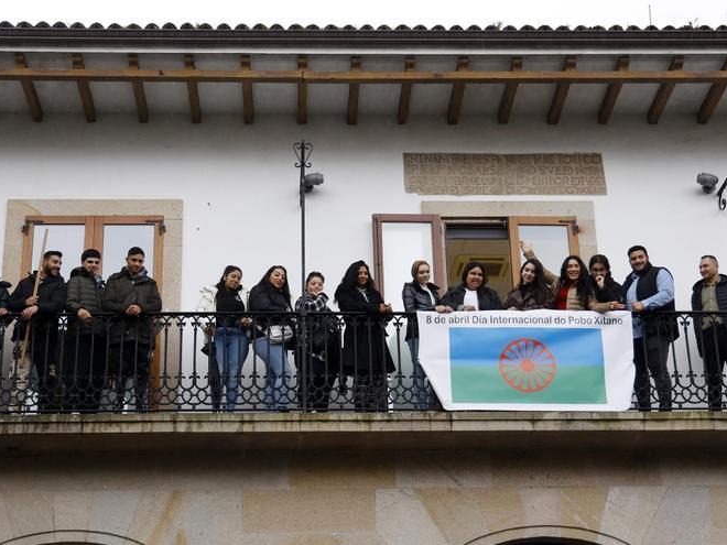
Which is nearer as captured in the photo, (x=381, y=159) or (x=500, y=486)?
(x=500, y=486)

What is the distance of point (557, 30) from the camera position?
42.2ft

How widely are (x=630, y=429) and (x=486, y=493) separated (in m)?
1.38

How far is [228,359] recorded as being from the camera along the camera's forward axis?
38.8 ft

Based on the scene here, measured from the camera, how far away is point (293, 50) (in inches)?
506

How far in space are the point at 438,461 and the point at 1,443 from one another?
12.5ft

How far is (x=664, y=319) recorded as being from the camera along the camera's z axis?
470 inches

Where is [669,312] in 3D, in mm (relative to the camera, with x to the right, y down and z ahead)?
(2785, 361, 11832)

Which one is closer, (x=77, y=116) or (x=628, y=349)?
(x=628, y=349)

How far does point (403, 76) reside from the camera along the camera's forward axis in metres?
13.1

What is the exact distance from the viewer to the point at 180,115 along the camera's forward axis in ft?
45.3

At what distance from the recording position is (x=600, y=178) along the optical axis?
44.9 ft

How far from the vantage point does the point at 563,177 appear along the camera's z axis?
13.7m

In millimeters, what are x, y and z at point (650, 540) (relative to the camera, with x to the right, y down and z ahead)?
(2493, 2326, 11284)

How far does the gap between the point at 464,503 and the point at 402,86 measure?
445cm

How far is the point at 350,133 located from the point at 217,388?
140 inches

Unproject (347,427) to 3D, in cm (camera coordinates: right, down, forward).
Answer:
(-14, 132, 1101)

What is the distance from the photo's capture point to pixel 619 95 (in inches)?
539

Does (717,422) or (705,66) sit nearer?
(717,422)

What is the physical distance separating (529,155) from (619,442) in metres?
3.61

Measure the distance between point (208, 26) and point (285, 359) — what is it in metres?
3.49
